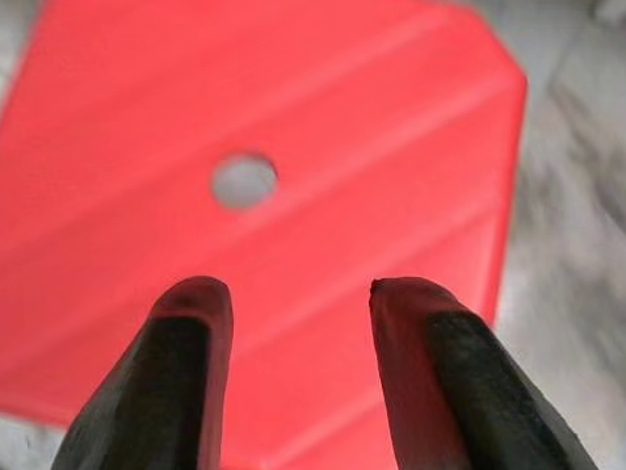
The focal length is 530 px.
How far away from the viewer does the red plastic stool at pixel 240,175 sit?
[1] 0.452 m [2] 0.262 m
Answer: 2
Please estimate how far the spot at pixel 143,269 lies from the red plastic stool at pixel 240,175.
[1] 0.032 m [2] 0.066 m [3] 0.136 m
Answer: 2
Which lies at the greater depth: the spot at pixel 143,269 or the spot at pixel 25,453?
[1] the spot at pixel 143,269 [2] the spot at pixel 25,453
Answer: 2
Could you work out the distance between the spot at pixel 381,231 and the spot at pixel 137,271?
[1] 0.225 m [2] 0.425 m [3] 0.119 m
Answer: 3
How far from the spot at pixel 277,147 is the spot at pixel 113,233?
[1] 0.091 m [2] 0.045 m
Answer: 1
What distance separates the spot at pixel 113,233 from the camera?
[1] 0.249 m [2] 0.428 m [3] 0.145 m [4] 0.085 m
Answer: 1
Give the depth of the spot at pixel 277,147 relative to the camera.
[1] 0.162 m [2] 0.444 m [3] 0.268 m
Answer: 3
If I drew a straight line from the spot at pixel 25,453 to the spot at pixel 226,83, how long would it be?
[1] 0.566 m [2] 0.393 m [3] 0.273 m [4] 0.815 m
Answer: 1
